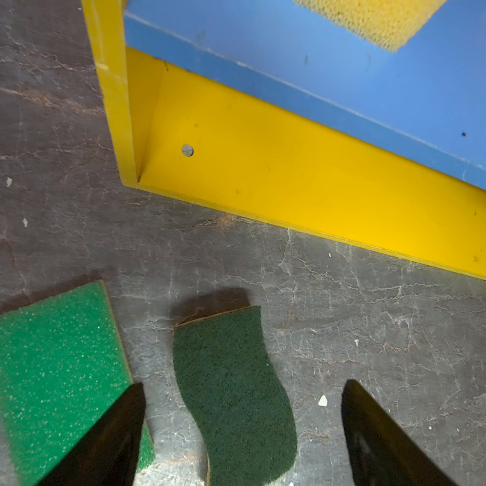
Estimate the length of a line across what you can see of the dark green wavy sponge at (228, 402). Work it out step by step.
Actual span ≈ 6.7 cm
Edges: (192, 414), (282, 385)
Apparent span = √((282 - 192)² + (414 - 385)²) = 95 px
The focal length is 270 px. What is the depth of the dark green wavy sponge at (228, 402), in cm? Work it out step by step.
Depth = focal length × actual span / apparent span = 270 × 6.7 / 95 = 19.0 cm
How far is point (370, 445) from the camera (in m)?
0.07
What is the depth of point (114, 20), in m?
0.09
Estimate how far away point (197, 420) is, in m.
0.18
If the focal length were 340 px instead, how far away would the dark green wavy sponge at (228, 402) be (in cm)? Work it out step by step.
Depth = focal length × actual span / apparent span = 340 × 6.7 / 95 = 24.0 cm
